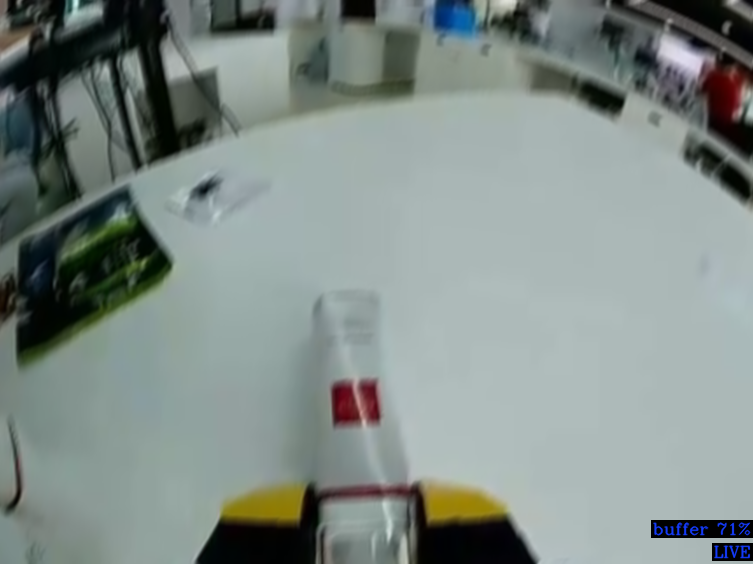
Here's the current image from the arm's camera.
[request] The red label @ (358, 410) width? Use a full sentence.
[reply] Side to side, the width of the red label @ (358, 410) is about 0.6 inches.
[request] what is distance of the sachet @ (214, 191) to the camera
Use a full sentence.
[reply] The sachet @ (214, 191) lies at roughly 10.3 inches from the camera.
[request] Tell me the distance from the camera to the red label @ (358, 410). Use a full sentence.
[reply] The depth of the red label @ (358, 410) is 4.5 inches.
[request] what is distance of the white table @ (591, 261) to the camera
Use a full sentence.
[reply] The estimated depth of the white table @ (591, 261) from the camera is 8.7 inches.
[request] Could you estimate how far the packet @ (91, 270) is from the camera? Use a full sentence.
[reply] The packet @ (91, 270) lies at roughly 7.7 inches from the camera.
